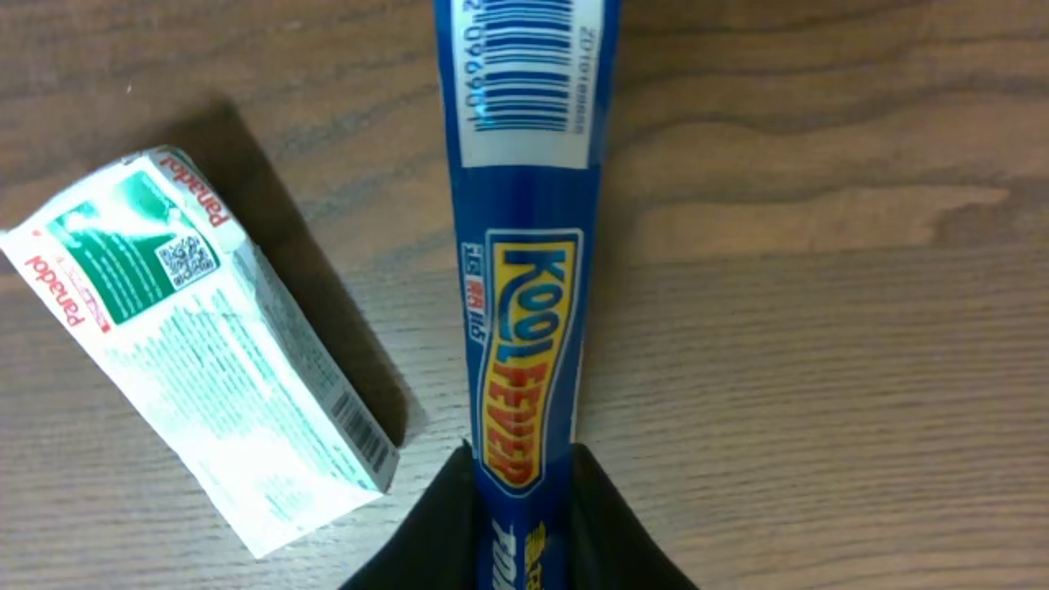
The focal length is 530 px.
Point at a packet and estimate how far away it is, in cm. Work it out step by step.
Location: (148, 271)
Endpoints: (78, 182), (338, 516)
Span in pixels = √((338 − 78)² + (516 − 182)²) = 423 px
Real span ≈ 11.9 cm
Depth = focal length × real span ÷ span in pixels = 530 × 11.9 ÷ 423 = 14.9 cm
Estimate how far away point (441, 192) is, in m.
0.166
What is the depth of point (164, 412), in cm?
15.4
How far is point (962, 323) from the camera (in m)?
0.174
